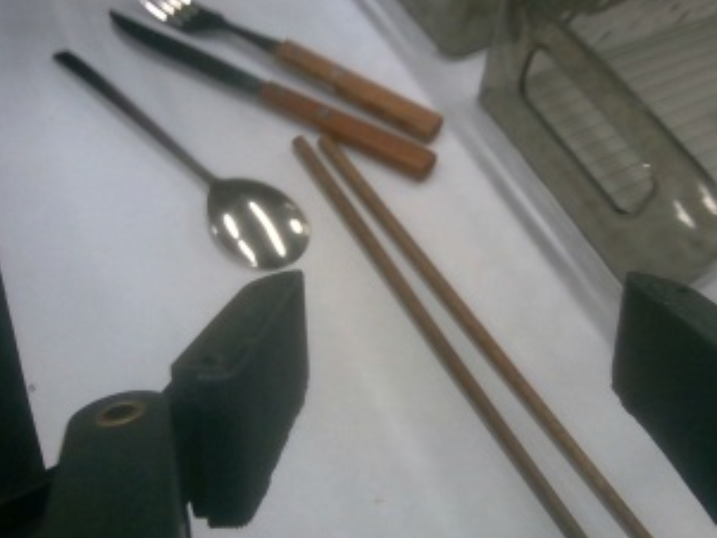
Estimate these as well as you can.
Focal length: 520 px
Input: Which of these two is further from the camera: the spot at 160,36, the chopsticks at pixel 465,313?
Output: the spot at 160,36
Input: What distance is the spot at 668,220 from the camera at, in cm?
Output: roughly 18.4 cm
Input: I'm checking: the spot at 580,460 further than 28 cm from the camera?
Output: no
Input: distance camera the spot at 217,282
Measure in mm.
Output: roughly 230 mm
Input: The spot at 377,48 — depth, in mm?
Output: roughly 300 mm
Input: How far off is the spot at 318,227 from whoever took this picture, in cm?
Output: roughly 24.3 cm
